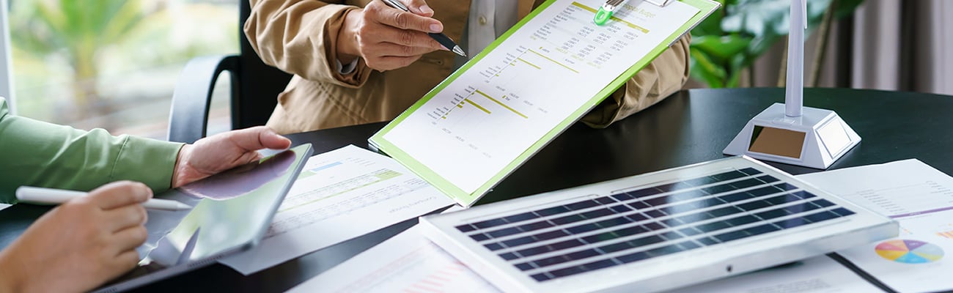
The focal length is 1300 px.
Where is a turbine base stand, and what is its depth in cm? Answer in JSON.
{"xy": [795, 137], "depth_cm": 129.6}
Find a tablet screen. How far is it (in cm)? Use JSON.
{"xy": [222, 209], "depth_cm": 110.5}
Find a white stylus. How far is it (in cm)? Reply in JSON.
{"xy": [72, 194], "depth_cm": 102.2}
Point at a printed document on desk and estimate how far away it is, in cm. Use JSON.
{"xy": [339, 206], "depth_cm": 119.2}
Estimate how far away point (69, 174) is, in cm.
126.0
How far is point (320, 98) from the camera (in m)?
1.614
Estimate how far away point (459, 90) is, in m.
1.337
